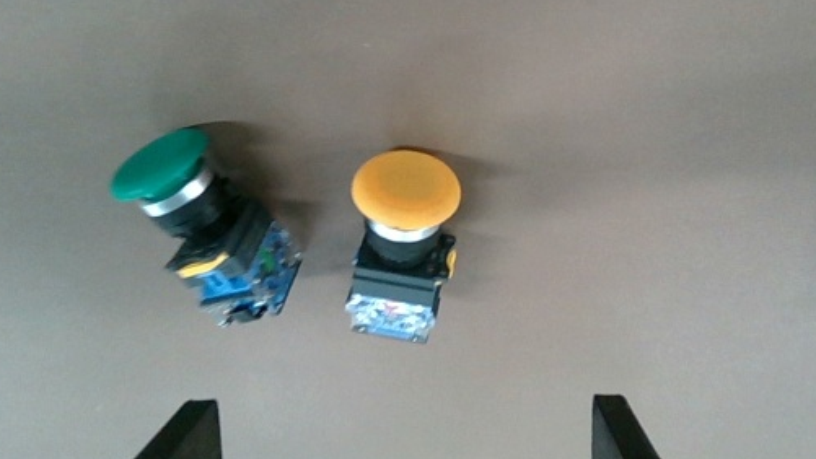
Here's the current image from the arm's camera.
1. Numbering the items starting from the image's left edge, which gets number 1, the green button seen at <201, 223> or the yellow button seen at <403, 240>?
The green button.
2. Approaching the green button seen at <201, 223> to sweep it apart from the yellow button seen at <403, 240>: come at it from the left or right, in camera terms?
Right.
